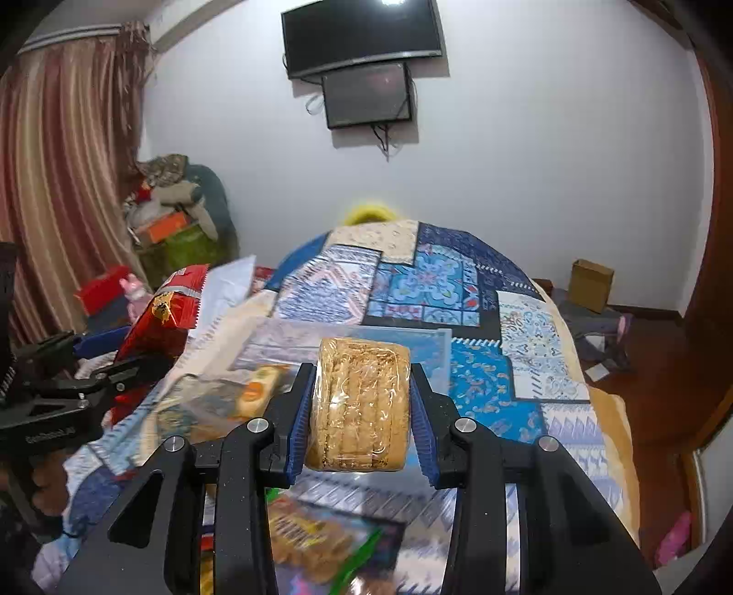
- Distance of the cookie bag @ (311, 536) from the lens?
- 14.8 cm
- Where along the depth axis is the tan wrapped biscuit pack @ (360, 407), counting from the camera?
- 9.9 cm
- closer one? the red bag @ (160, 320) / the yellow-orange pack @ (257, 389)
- The red bag
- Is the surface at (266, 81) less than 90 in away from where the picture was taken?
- Yes
